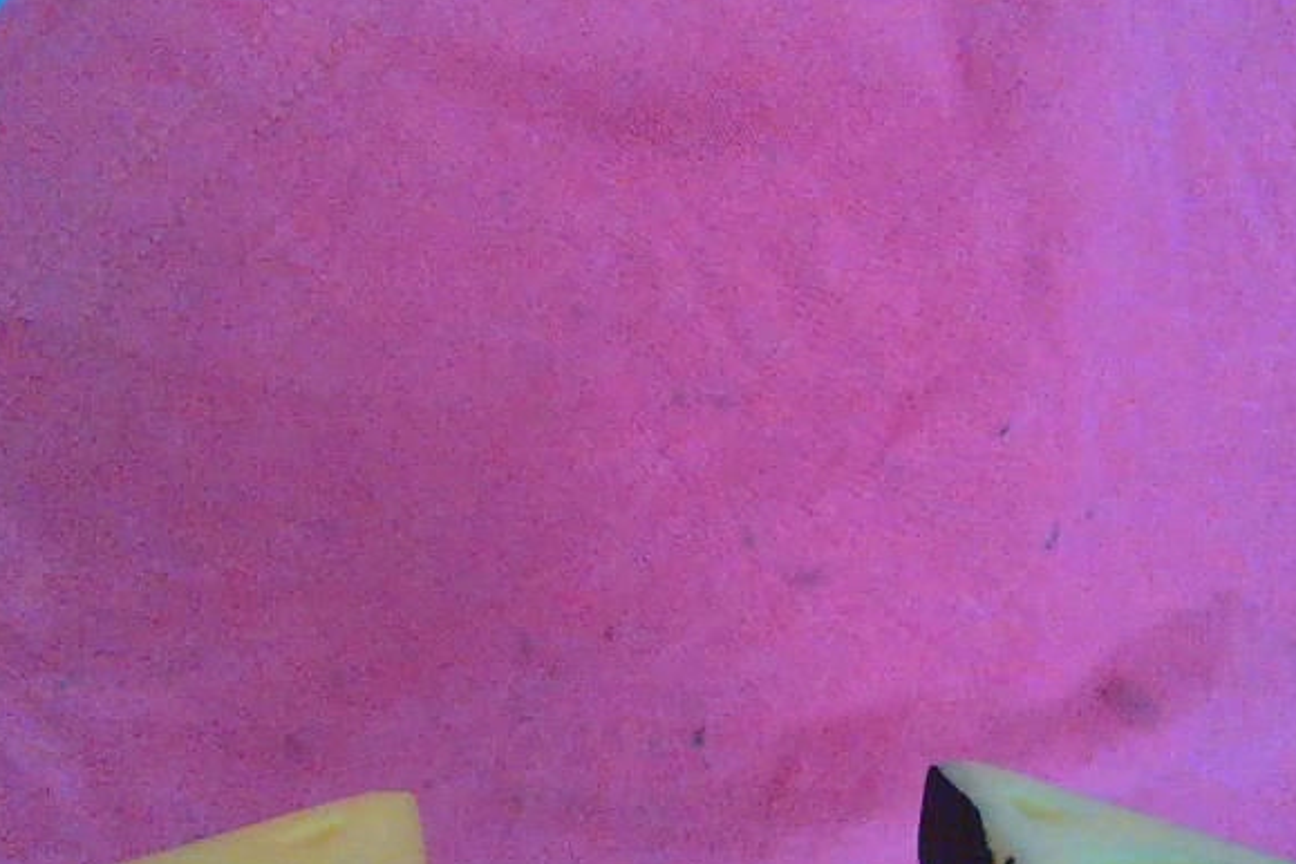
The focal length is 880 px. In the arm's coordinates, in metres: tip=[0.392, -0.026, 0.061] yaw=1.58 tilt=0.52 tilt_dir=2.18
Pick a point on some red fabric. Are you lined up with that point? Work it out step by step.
Red fabric: at (621, 404)
Going straight down, the gripper lands at: (541, 665)
Offset right in the image ≈ 0.013 m
Offset up in the image ≈ 0.040 m
Image right, in the arm's axes = (cos(yaw), sin(yaw)) = (cos(1.58), sin(1.58)) = (-0.009, 1.000)
Image up, in the arm's axes = (-sin(yaw), cos(yaw)) = (-1.000, -0.009)
Move = offset right × image right + offset up × image up = 0.013 × (-0.009, 1.000) + 0.040 × (-1.000, -0.009) = (-0.040, 0.013) m
Target = tip + move = (0.392, -0.026) + (-0.040, 0.013) = (0.352, -0.013) m
Length of the move = √((-0.040)² + 0.013²) = 0.042 m
Lined up (within 0.02 m)? 0.042 ≥ 0.02, so no
